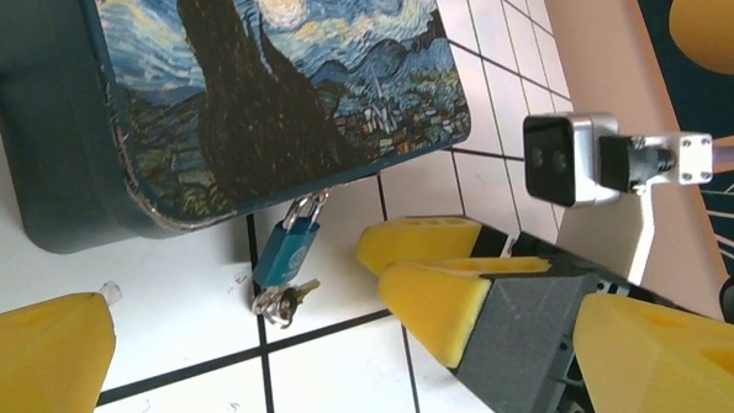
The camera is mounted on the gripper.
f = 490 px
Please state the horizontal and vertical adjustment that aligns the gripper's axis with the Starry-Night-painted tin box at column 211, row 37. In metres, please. 0.034 left; 0.040 up
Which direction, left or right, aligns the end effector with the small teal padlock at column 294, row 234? left
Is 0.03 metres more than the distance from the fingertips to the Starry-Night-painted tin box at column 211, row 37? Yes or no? no
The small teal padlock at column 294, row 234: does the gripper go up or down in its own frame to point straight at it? down
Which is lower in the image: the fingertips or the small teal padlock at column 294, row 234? the fingertips
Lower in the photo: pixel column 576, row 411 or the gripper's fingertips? pixel column 576, row 411
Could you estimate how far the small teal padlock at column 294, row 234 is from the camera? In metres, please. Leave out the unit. 0.185
